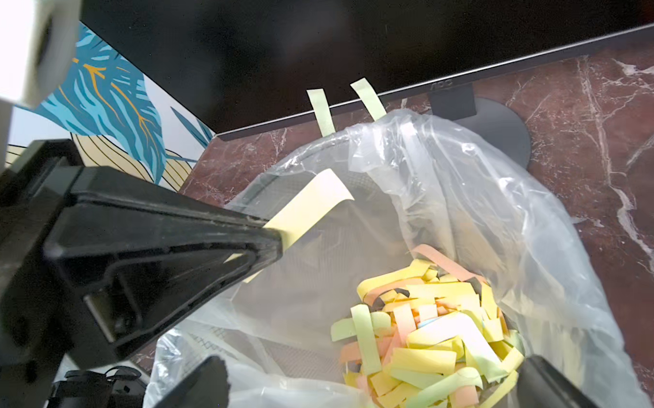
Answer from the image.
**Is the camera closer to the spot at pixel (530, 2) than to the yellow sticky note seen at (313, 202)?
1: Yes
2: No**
2

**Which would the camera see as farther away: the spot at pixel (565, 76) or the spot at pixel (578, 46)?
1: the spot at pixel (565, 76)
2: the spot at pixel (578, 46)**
1

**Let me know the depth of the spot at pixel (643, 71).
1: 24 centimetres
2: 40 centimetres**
2

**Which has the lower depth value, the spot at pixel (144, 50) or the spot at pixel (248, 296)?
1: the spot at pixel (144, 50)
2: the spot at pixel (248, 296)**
2

